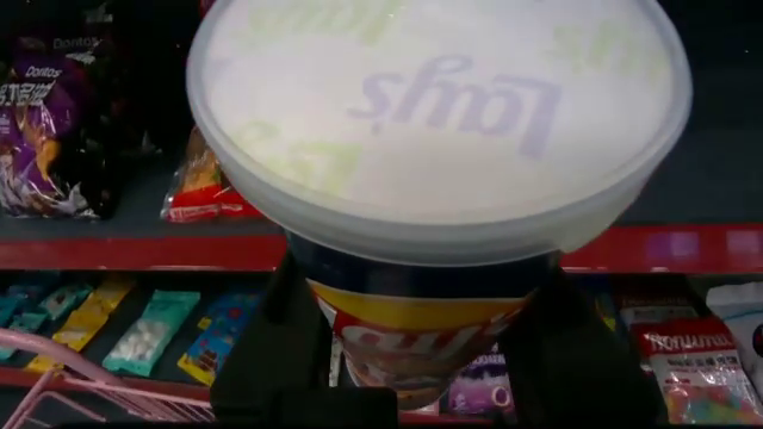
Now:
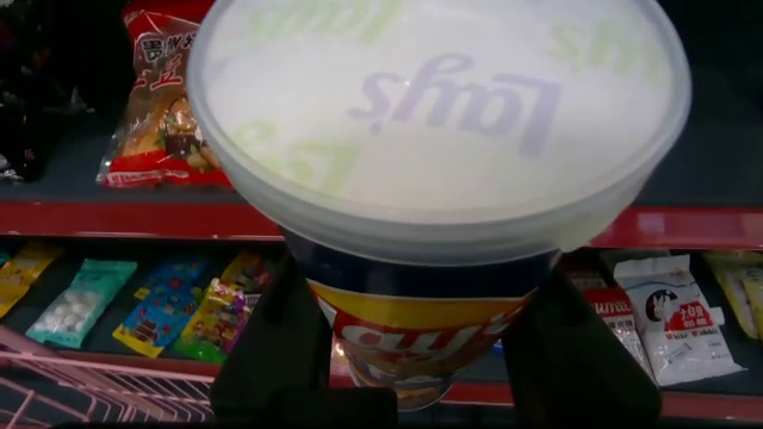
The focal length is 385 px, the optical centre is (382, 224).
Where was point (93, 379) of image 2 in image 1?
[157, 409]
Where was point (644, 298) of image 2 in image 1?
[749, 330]
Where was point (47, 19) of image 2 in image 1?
[124, 73]
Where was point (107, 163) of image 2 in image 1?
[170, 199]
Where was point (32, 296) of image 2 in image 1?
[110, 325]
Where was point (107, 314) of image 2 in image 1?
[174, 343]
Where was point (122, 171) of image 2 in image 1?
[182, 206]
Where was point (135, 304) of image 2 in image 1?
[198, 334]
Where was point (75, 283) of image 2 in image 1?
[146, 312]
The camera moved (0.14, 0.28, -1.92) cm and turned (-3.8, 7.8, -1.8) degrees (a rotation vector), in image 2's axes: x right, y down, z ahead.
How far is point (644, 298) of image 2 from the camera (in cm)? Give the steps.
In image 1: (749, 330)
Lens distortion: small
With the camera's turn undone = (749, 330) rotated by (3.8, -7.8, 1.8) degrees = (653, 303)
Shift in x = 653 - 644 = 9 px, too small to triangulate
Estimated depth ≈ 69.1 cm
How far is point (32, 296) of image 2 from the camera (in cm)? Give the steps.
In image 1: (110, 325)
Lens distortion: small
With the camera's turn undone = (110, 325) rotated by (3.8, -7.8, 1.8) degrees = (25, 298)
Shift in x = 25 - 32 = -7 px, too small to triangulate
Estimated depth ≈ 87.4 cm
